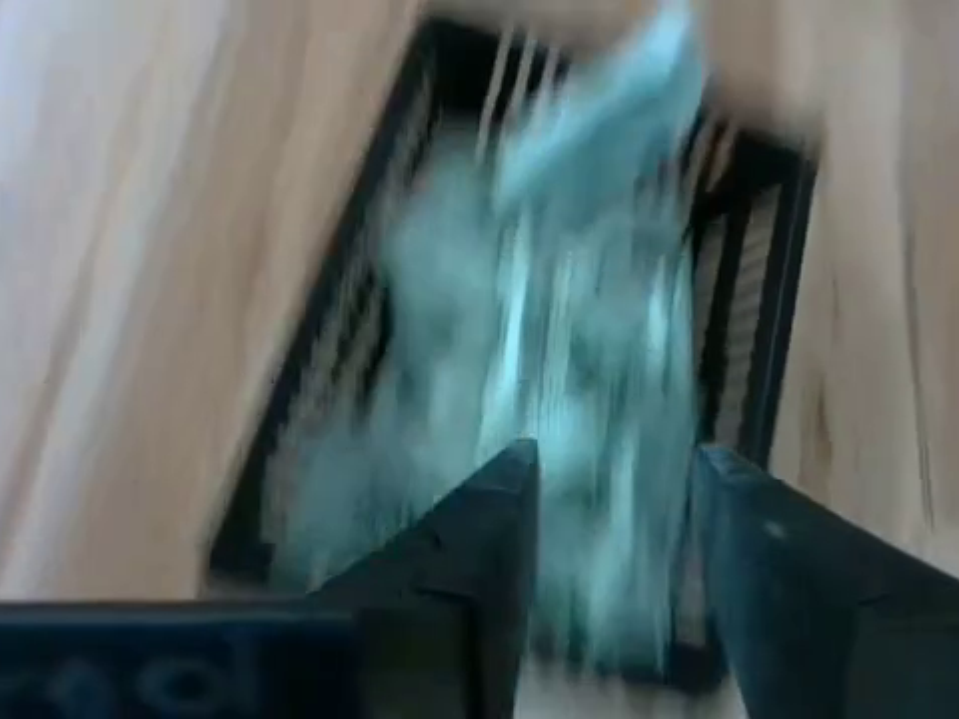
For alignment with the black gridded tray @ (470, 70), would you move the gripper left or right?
Left
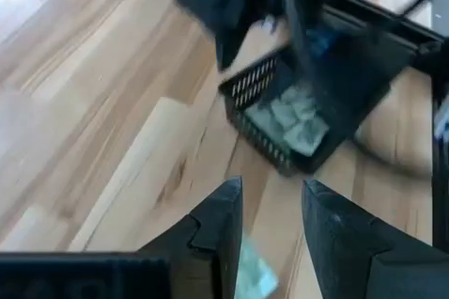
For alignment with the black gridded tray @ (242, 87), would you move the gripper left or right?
Left
